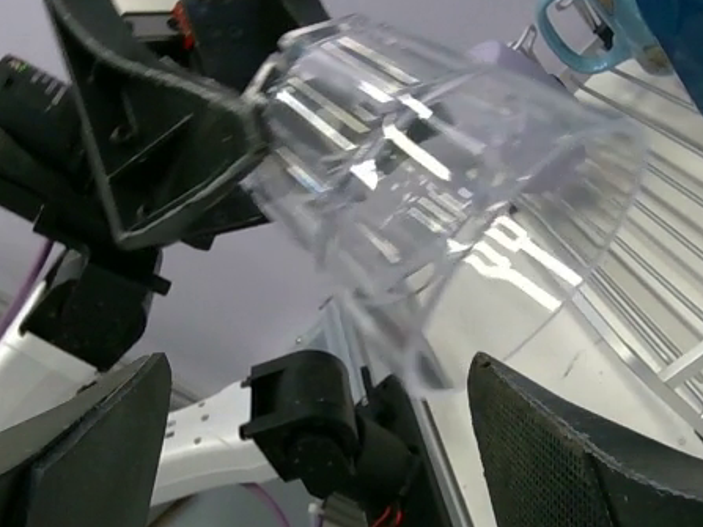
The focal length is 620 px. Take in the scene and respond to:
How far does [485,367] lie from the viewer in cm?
14.0

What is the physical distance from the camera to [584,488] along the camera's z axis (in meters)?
0.087

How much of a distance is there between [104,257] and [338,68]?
0.700 feet

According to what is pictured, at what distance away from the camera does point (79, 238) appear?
1.033 feet

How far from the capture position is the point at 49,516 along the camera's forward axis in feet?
0.265

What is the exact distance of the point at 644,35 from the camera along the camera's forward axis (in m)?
0.438

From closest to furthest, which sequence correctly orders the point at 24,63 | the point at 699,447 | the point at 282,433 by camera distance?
the point at 24,63 < the point at 699,447 < the point at 282,433

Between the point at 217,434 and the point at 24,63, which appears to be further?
the point at 217,434

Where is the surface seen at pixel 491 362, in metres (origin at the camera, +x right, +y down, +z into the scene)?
(0.032, 0.022, 0.141)

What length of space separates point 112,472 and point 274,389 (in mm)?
341

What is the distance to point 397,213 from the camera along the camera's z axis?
0.135m

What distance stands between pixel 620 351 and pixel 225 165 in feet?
1.091

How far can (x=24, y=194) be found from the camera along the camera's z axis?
0.979ft

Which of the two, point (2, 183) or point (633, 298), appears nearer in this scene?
point (2, 183)

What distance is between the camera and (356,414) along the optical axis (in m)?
0.475

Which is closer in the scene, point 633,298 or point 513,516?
point 513,516

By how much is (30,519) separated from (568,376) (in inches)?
16.56

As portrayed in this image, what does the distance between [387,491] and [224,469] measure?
0.418 feet

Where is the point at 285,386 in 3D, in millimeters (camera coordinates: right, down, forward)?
(-47, 88, 437)

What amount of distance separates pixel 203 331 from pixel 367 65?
646mm

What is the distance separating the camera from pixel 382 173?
13.7 centimetres

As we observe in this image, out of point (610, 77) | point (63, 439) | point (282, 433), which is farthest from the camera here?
point (610, 77)

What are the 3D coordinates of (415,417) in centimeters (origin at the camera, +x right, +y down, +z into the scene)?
(5.5, 13.3, 53.1)
